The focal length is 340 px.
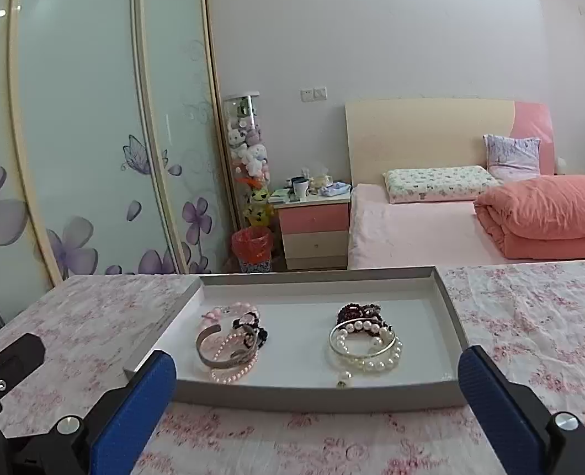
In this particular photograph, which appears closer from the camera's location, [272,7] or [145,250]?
[145,250]

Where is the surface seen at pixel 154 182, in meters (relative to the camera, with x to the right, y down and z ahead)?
(-0.706, -0.282, 1.626)

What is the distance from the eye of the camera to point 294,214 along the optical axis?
211.8 centimetres

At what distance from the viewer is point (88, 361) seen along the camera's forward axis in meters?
0.36

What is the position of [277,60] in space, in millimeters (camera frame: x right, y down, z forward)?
(-119, -1235, 2151)

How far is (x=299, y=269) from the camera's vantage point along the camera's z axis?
88.57 inches

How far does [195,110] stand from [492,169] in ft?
6.35

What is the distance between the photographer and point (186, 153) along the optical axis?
1911 mm

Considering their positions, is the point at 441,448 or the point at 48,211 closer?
the point at 441,448

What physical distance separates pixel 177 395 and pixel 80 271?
3.527ft

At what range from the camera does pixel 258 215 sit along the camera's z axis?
230.7 centimetres

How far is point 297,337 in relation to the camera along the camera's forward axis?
0.37m

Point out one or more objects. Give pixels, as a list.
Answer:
- dark red bead bracelet [360,312]
- white pearl bracelet [368,356]

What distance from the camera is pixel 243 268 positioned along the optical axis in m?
2.19

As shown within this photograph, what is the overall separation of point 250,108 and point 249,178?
18.54 inches

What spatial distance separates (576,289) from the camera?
342mm

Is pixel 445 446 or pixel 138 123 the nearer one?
pixel 445 446

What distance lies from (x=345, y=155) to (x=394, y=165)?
1.144 feet
